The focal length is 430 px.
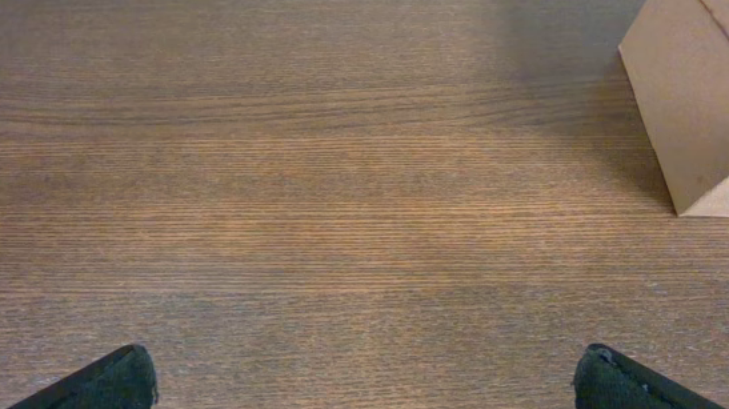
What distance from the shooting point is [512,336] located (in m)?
0.195

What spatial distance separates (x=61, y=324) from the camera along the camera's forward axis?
200mm

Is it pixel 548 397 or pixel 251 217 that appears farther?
pixel 251 217

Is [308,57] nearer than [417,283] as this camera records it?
No

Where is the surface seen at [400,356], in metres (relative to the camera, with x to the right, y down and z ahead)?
(0.016, 0.068, 0.191)

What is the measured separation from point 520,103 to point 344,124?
11.0cm

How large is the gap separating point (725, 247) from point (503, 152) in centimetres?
12.2

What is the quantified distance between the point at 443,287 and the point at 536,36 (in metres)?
0.200

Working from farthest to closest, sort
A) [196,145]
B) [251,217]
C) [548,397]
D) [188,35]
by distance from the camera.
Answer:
[188,35] → [196,145] → [251,217] → [548,397]

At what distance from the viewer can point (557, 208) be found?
9.01 inches

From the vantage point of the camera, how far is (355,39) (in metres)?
0.301

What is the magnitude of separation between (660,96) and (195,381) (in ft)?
0.936

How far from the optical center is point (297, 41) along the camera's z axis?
0.986 feet

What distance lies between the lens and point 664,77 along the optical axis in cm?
24.0

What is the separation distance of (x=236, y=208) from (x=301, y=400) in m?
0.103

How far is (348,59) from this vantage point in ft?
0.953

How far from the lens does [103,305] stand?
0.205 m

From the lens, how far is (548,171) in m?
0.242

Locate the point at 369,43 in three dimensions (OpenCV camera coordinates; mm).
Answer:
(4, -111, 299)

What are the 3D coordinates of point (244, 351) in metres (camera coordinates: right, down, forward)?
(-0.054, 0.066, 0.193)

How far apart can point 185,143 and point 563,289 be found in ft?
0.722

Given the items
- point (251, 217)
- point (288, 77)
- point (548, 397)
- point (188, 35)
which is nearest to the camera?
point (548, 397)

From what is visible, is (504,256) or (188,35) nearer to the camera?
(504,256)
